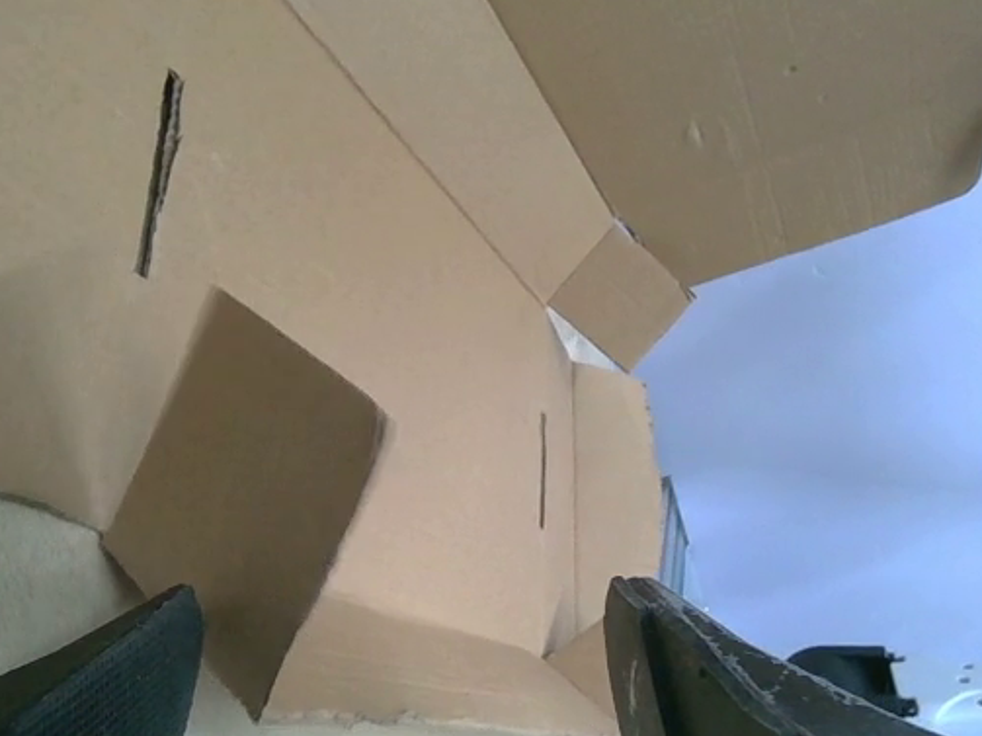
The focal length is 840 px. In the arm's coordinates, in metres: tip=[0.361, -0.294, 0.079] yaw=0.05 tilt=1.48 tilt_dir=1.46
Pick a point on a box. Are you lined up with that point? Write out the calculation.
Box: pixel (213, 207)
Spot straight below the gripper: (130, 647)
Offset right in the image: about -0.009 m, ignoring height (the point only appears right of the landing spot because of the viewpoint)
Offset up in the image: about 0.120 m
Image right, in the arm's axes = (cos(yaw), sin(yaw)) = (cos(0.05), sin(0.05)) = (0.999, 0.050)
Image up, in the arm's axes = (-sin(yaw), cos(yaw)) = (-0.050, 0.999)
Move = offset right * image right + offset up * image up = -0.009 * (0.999, 0.050) + 0.120 * (-0.050, 0.999) = (-0.015, 0.119) m
New position = tip + move = (0.361, -0.294) + (-0.015, 0.119) = (0.346, -0.175) m
Length of the move = sqrt((-0.015)^2 + 0.119^2) = 0.120 m
Lined up (within 0.02 m)? 0.120 >= 0.02, so no
